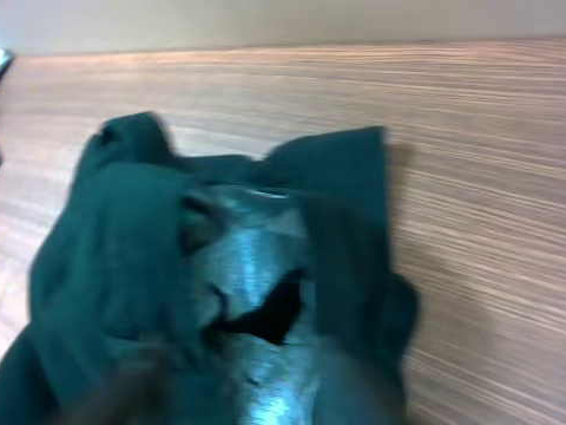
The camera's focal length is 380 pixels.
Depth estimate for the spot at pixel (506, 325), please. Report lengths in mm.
Approx. 202 mm

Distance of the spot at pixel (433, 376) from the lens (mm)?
Approx. 205 mm

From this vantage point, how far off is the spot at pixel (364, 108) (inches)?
Approx. 11.3 in

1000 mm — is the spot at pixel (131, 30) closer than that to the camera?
Yes

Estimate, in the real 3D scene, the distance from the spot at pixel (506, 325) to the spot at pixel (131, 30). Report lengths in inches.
Approx. 17.1 in

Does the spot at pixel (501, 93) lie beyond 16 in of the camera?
No

